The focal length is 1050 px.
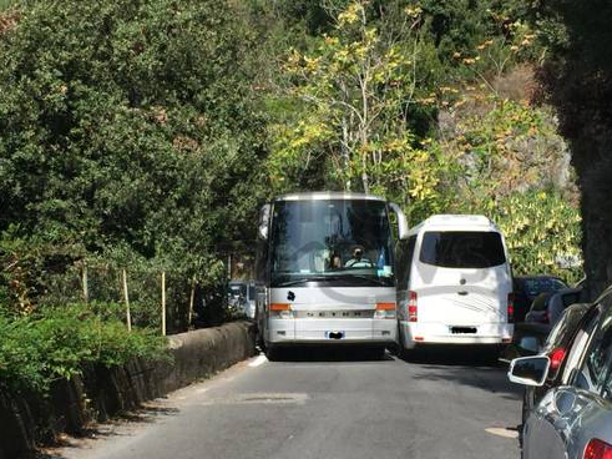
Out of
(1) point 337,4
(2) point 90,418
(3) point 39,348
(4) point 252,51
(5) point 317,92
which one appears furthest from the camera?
(1) point 337,4

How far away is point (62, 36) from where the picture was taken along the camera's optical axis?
19.6m

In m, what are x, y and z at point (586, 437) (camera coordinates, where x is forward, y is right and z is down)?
(3.94, 1.05, 0.78)

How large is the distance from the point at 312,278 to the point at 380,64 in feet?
51.2

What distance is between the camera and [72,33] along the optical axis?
64.6 feet

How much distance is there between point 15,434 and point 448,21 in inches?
1785

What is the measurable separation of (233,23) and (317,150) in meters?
12.0

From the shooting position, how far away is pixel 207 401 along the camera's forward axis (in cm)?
1348

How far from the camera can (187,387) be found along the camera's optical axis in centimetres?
1529

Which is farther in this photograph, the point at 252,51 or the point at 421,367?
the point at 252,51

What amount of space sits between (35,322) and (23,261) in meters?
6.63

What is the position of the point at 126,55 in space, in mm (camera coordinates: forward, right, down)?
(20538, -3537, -3427)

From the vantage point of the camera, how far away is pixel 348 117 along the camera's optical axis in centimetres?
3577

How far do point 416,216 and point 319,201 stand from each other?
1371 cm

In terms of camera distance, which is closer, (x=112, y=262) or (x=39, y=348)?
(x=39, y=348)

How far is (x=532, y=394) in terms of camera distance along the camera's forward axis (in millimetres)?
7118

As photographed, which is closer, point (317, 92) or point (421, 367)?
point (421, 367)

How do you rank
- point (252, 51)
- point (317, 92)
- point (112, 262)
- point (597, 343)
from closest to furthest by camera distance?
point (597, 343), point (112, 262), point (252, 51), point (317, 92)

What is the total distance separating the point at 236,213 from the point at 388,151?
12.8 metres

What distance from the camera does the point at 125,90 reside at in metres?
20.9

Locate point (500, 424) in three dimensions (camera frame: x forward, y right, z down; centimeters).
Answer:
(1145, 212, 212)

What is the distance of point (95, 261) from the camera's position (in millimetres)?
17909

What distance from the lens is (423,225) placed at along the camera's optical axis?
20.7 m
